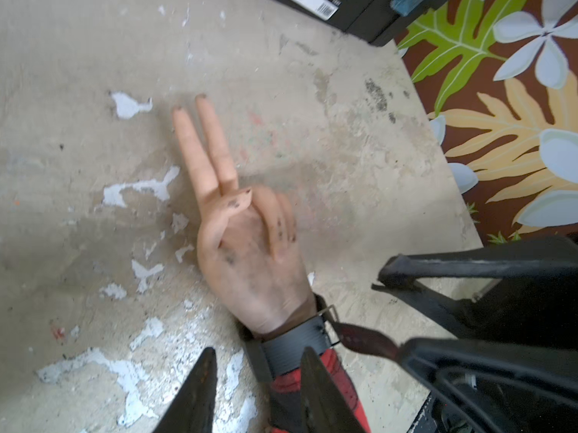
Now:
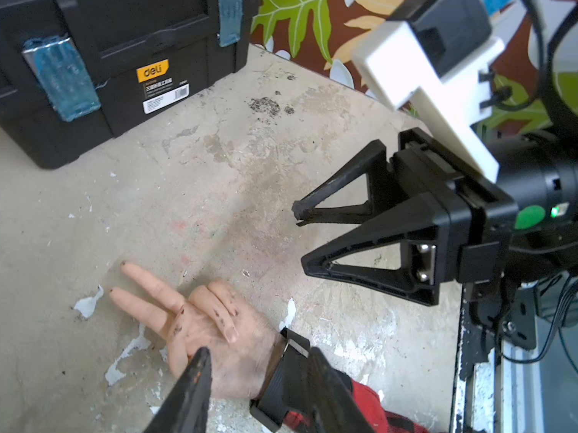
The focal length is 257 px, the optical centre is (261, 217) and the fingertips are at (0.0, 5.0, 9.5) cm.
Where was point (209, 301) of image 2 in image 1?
[276, 207]
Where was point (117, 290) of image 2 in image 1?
[184, 114]
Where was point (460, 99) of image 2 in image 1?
out of view
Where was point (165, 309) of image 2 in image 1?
[217, 178]
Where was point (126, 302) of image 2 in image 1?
[187, 134]
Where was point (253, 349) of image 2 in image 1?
[287, 286]
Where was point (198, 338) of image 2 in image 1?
[239, 231]
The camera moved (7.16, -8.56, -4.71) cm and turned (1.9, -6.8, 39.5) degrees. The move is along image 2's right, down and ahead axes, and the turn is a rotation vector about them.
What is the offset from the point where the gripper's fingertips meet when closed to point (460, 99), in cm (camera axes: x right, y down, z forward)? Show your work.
Match in image 1: out of view, so can't triangulate
Depth ≈ 13.0 cm
Right of the camera ≈ 10.1 cm
Down from the camera ≈ -5.6 cm
Offset = (right, down, depth) - fingertips = (10.1, -5.6, 13.0) - (0.0, 5.0, 9.5) = (10.1, -10.6, 3.5) cm
Would the fingertips close on that exact spot? no
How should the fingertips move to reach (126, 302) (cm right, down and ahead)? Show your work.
Match in image 1: (187, 134)
Lens distortion: small, but non-square pixels can throw off triangulation
Depth ≈ 23.8 cm
Right of the camera ≈ -12.5 cm
Down from the camera ≈ 7.4 cm
Offset = (right, down, depth) - fingertips = (-12.5, 7.4, 23.8) - (0.0, 5.0, 9.5) = (-12.5, 2.4, 14.3) cm
Would the fingertips close on that exact spot? no
